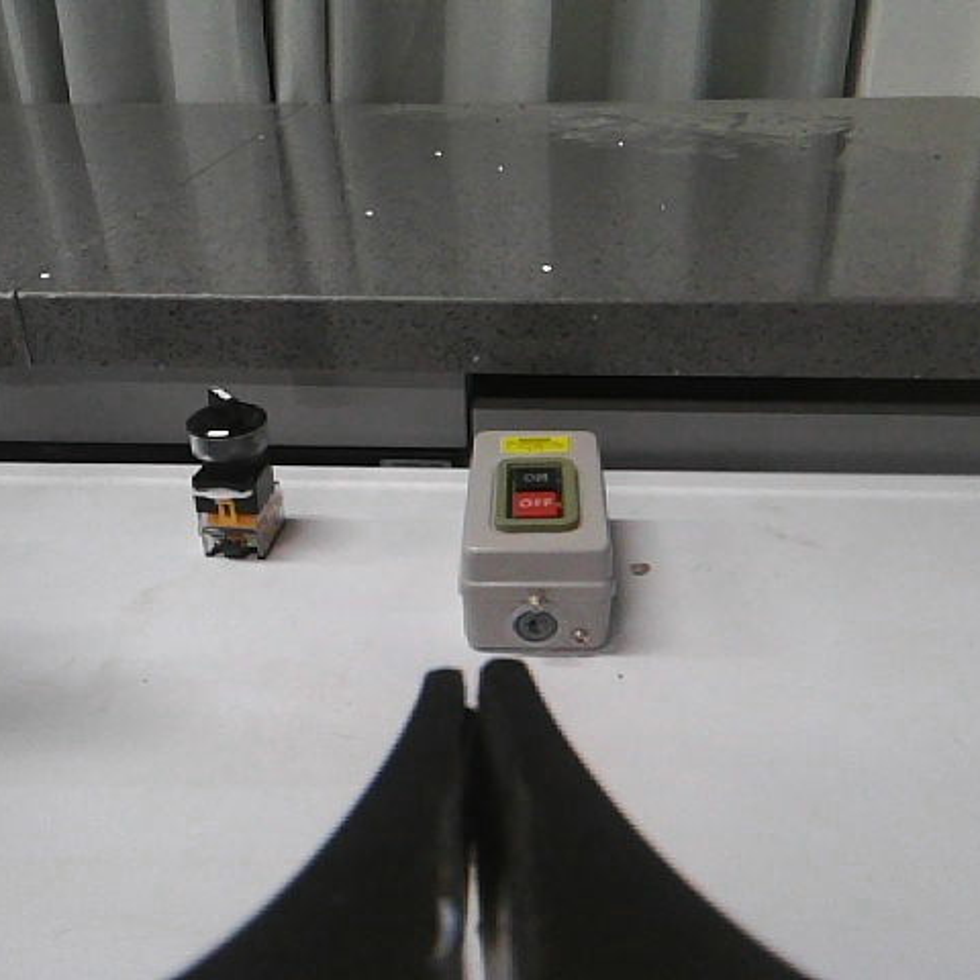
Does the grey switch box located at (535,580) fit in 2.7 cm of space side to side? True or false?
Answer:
False.
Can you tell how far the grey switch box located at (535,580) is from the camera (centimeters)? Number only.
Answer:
37.4
